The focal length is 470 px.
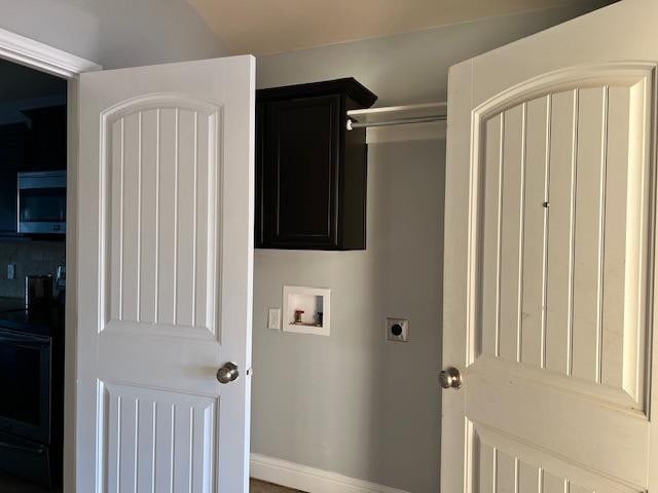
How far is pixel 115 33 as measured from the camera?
2031mm

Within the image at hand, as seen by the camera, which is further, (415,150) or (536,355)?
(415,150)

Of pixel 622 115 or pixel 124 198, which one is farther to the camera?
pixel 124 198

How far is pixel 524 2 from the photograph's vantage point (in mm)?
2010

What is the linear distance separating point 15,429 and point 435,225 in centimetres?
262

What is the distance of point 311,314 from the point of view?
2588 mm

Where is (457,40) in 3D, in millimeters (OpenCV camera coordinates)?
(596, -960, 2203)

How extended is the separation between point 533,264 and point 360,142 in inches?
46.7

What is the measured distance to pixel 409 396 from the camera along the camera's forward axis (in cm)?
231

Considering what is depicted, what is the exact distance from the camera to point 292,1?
223 centimetres

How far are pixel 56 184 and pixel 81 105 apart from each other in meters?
1.37

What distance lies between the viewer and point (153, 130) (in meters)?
1.77

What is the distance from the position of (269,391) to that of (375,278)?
3.02 feet

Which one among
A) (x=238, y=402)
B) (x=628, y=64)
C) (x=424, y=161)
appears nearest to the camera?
(x=628, y=64)

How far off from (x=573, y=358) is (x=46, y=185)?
3.12m

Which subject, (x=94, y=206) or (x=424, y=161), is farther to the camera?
(x=424, y=161)

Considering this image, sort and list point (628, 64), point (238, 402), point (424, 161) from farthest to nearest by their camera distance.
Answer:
1. point (424, 161)
2. point (238, 402)
3. point (628, 64)

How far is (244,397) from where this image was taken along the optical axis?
65.7 inches

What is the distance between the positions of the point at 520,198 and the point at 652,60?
461 mm

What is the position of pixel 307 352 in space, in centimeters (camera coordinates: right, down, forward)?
(-11, 58, 256)

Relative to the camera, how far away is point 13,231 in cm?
322

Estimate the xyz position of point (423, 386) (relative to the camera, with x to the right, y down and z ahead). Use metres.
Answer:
(0.45, 0.68, 2.28)

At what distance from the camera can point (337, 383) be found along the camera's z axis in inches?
97.7
